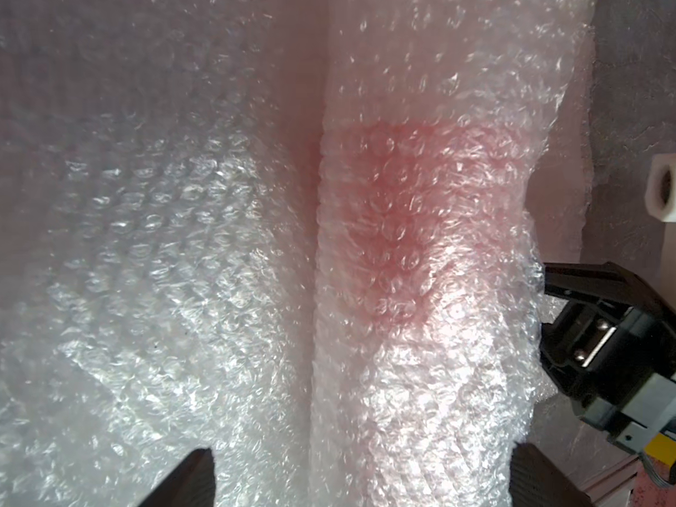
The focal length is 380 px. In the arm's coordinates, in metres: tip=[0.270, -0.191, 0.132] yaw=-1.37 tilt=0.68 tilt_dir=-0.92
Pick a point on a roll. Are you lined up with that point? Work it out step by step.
Roll: pixel (411, 384)
Going straight down, the gripper lands at: (235, 332)
Offset right in the image ≈ 0.038 m
Offset up in the image ≈ -0.002 m
Image right, in the arm's axes = (cos(yaw), sin(yaw)) = (cos(-1.37), sin(-1.37)) = (0.199, -0.980)
Image up, in the arm's axes = (-sin(yaw), cos(yaw)) = (0.980, 0.199)
Move = offset right × image right + offset up × image up = 0.038 × (0.199, -0.980) + (-0.002) × (0.980, 0.199) = (0.006, -0.038) m
New position = tip + move = (0.270, -0.191) + (0.006, -0.038) = (0.276, -0.229) m
Distance to move = √(0.006² + (-0.038)²) = 0.038 m
Lined up (within 0.02 m)? 0.038 ≥ 0.02, so no
